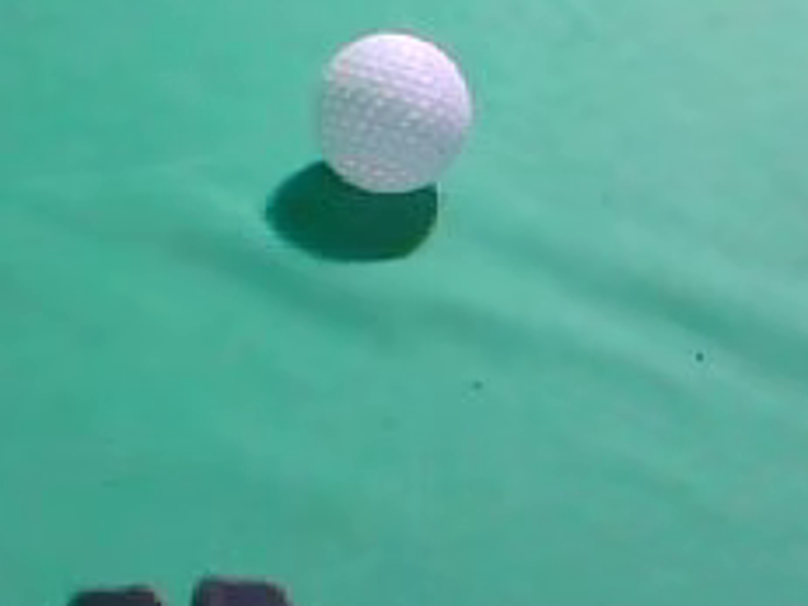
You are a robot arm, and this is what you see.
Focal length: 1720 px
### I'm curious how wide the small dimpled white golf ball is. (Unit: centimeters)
3.7 centimeters, roughly.

